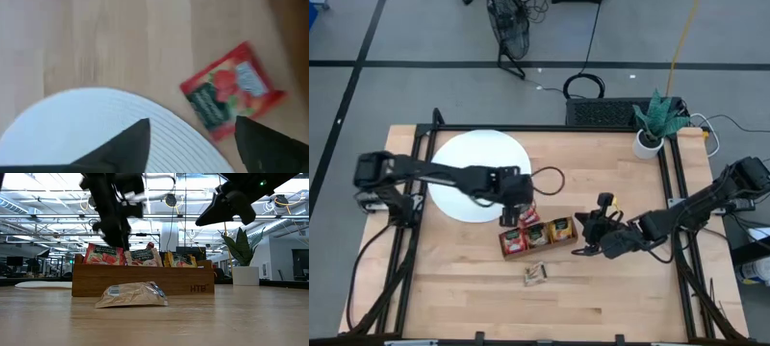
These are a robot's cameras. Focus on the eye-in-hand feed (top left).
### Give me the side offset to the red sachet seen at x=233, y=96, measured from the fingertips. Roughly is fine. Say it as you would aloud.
Five centimetres to the right.

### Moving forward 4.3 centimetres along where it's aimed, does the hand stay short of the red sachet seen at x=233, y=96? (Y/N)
Y.

